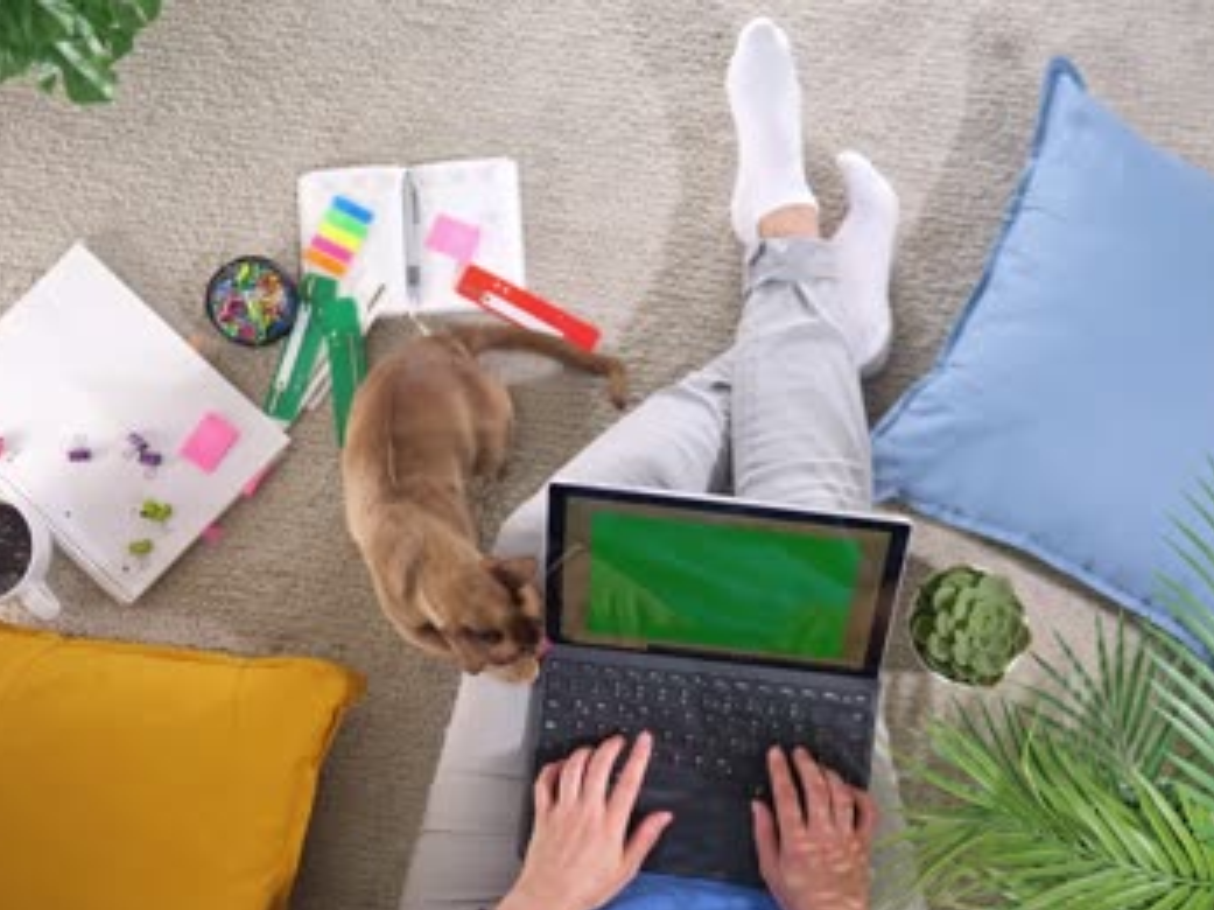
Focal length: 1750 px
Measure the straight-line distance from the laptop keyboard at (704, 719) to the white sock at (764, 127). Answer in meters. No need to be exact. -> That's roughly 0.7 metres.
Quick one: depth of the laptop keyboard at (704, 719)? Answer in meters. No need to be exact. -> Its depth is about 1.6 metres.
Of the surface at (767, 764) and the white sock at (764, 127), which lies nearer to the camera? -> I'd say the surface at (767, 764).
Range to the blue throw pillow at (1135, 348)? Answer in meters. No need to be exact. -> The depth is 1.6 metres.
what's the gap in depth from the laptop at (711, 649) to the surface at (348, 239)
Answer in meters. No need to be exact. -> The surface at (348, 239) is 0.3 metres farther back.
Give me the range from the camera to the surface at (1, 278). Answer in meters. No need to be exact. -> It's roughly 1.9 metres from the lens.
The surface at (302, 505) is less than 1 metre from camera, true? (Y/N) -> N
